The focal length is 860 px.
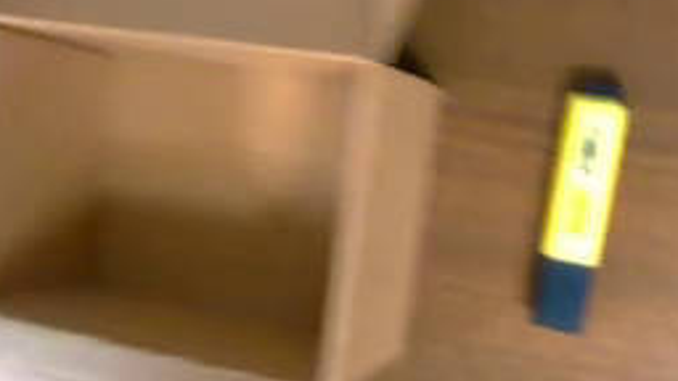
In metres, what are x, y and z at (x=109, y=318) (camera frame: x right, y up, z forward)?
(-0.110, -0.063, 0.431)

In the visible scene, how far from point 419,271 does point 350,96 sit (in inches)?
3.74

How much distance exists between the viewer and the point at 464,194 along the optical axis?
42.1 cm

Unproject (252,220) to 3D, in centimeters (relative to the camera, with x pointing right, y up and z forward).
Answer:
(-4.4, -1.6, 46.1)

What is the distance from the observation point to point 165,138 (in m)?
0.478

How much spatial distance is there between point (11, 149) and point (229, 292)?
5.06 inches

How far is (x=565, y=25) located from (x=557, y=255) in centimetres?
10.9

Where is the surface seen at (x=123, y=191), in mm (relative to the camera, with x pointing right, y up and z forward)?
(-117, -1, 488)

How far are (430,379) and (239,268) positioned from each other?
0.383 ft

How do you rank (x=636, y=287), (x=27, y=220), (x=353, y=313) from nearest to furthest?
(x=353, y=313) < (x=636, y=287) < (x=27, y=220)

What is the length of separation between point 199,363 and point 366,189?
102mm

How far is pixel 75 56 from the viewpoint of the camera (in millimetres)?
459

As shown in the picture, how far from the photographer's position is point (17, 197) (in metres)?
0.448

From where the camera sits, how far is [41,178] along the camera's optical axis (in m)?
0.459

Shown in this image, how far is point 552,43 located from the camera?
40.3 centimetres

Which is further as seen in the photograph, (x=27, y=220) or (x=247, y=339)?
(x=27, y=220)

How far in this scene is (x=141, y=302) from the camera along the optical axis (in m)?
0.469

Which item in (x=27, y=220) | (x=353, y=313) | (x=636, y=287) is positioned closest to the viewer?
(x=353, y=313)

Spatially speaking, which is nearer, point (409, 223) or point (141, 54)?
point (409, 223)

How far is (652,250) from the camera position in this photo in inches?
15.33

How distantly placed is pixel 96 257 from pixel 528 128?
0.818ft

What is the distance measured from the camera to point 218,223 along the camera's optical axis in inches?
18.41

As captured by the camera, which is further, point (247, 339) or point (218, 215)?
point (218, 215)
